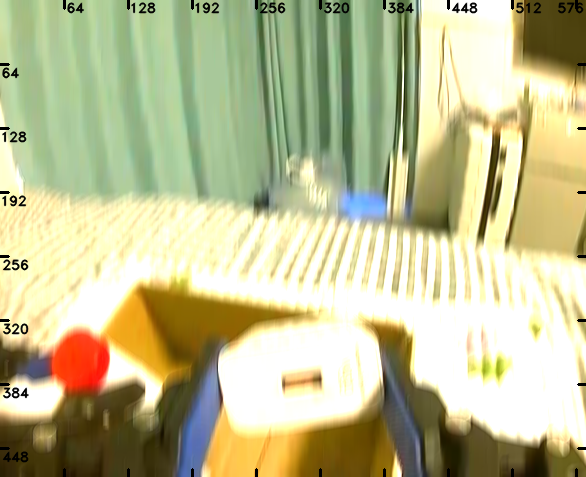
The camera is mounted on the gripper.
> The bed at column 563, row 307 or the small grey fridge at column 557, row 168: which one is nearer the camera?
The closer one is the bed.
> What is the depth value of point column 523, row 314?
The depth is 32.1 centimetres.
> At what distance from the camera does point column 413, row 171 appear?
Maybe 198.1 centimetres.
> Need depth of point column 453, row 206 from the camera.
Point column 453, row 206 sits about 168.6 centimetres away.
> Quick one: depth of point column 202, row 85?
148.4 centimetres.
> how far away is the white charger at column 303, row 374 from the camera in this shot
Somewhere near 9.9 centimetres.
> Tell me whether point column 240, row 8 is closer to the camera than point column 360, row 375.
No.
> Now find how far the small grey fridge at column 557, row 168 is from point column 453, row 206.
It's about 58.3 centimetres.
